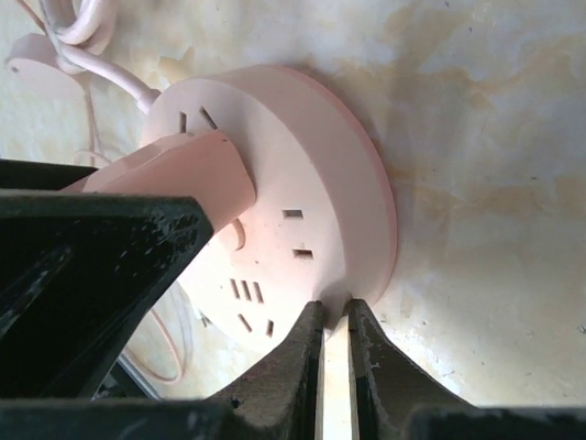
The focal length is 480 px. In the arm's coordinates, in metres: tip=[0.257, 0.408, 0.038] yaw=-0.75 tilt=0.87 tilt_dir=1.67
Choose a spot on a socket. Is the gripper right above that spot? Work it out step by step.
Socket: pixel (314, 195)
Spot straight below the gripper: (386, 284)
Gap right in the picture ≈ -0.003 m
Gap up in the picture ≈ 0.037 m
Picture right, in the arm's axes = (cos(yaw), sin(yaw)) = (cos(-0.75), sin(-0.75)) = (0.732, -0.682)
Picture up, in the arm's axes = (-sin(yaw), cos(yaw)) = (0.682, 0.732)
Move = gap right × picture right + gap up × picture up = -0.003 × (0.732, -0.682) + 0.037 × (0.682, 0.732) = (0.023, 0.029) m
New position = tip + move = (0.257, 0.408) + (0.023, 0.029) = (0.280, 0.437) m
Length of the move = √(0.023² + 0.029²) = 0.037 m
Lined up (within 0.02 m)? 0.037 ≥ 0.02, so no
